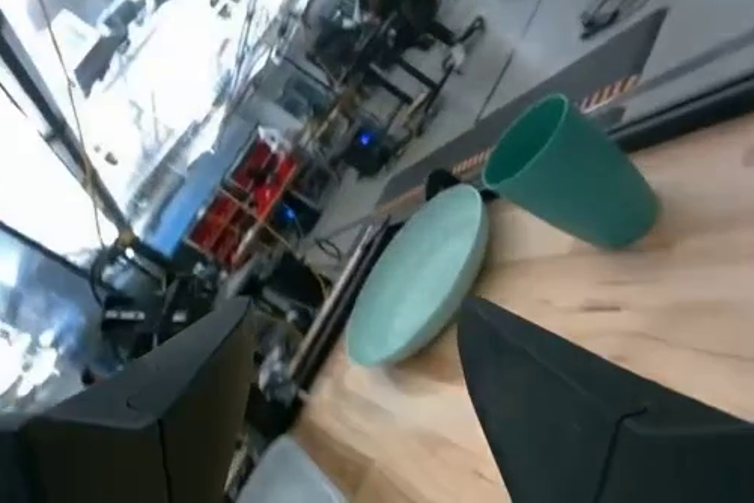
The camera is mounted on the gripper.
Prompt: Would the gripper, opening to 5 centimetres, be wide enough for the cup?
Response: no

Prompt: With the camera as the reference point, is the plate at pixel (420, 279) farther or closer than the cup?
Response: farther

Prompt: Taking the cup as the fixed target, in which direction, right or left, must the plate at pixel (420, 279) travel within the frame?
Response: right

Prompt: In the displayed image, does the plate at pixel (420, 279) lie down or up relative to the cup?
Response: down

